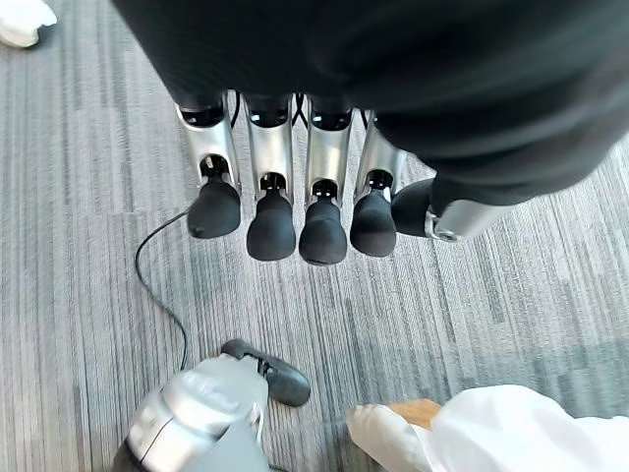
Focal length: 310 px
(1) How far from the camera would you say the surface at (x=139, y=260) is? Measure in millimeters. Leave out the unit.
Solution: 591
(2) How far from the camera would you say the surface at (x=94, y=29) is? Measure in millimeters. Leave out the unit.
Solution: 670
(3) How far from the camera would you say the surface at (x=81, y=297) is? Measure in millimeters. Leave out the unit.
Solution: 577
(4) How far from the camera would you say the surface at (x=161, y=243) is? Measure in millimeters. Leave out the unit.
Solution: 596
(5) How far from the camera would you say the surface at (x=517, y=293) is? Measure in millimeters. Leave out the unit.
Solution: 657
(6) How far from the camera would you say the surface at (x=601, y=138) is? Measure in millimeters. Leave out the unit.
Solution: 70
